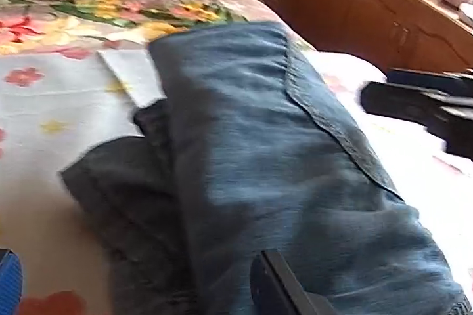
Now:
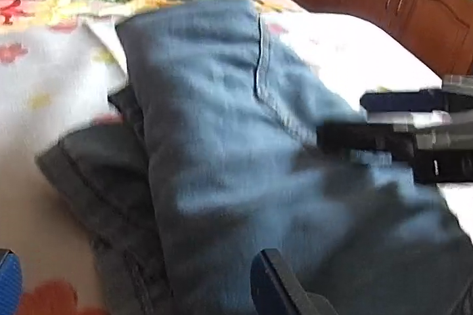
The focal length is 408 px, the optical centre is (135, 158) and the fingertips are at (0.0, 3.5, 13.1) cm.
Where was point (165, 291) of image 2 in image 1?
[169, 298]
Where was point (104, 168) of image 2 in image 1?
[122, 186]
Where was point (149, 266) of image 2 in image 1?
[157, 278]
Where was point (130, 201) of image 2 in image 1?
[145, 215]
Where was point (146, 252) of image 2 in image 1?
[156, 264]
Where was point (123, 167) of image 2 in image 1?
[140, 185]
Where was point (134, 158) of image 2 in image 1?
[151, 176]
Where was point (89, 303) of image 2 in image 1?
[96, 312]
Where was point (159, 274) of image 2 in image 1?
[166, 283]
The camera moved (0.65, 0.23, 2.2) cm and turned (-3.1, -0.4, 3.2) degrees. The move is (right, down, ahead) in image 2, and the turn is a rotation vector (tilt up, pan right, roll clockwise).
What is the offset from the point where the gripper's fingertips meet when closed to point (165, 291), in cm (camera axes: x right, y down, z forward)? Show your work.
In image 1: (169, 298)
Lens distortion: too large to triangulate
Depth ≈ 17.1 cm
Right of the camera ≈ 1.3 cm
Down from the camera ≈ 5.8 cm
Offset = (right, down, depth) - fingertips = (1.3, 5.8, 17.1) - (0.0, 3.5, 13.1) = (1.3, 2.3, 4.0) cm
Between the fingers? no
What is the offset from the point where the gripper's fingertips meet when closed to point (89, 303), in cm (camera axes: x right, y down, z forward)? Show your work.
In image 1: (96, 312)
Lens distortion: small
Corrected for the turn = (96, 312) rotated by (3.1, 0.4, -3.2) degrees = (107, 289)
Disparity in x = 107 - 89 = 18 px
Pixels from centre = 107 - 135 = -28 px
Depth = (focal length × move right - pixels from centre × move ahead) / disparity = (408 × 0.65 - (-28) × 2.2) / 18 = (265.2 - (-61.6)) / 18 = 326.8 / 18 = 18.2 cm
Right of the camera ≈ -2.2 cm
Down from the camera ≈ 6.8 cm
Offset = (right, down, depth) - fingertips = (-2.2, 6.8, 18.2) - (0.0, 3.5, 13.1) = (-2.2, 3.3, 5.1) cm
Between the fingers? no
